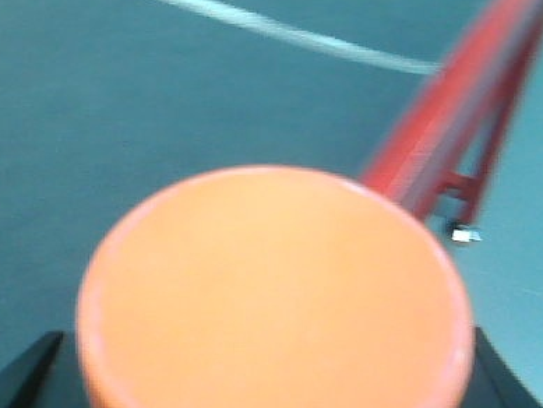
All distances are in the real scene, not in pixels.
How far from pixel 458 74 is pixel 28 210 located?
1.345 ft

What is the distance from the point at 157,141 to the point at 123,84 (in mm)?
93

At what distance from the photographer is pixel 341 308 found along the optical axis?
9.0cm

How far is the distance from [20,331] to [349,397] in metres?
0.396

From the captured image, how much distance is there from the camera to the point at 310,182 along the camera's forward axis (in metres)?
0.104

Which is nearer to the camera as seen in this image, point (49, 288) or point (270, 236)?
point (270, 236)

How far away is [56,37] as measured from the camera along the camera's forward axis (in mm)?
694

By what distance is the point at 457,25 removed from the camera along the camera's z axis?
731mm

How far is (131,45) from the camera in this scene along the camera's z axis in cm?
68.5

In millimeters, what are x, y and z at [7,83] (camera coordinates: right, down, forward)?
(-245, -112, 631)

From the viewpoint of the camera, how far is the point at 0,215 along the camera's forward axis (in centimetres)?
50.5

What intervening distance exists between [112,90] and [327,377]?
581 mm

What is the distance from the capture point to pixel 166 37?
698 mm

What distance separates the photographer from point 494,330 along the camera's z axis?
1.358 m

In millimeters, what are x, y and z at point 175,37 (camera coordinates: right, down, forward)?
(-99, -171, 698)

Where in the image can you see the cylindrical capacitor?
[277, 319]

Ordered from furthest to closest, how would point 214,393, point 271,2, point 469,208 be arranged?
point 469,208 > point 271,2 > point 214,393

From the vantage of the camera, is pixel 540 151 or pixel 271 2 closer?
pixel 271 2
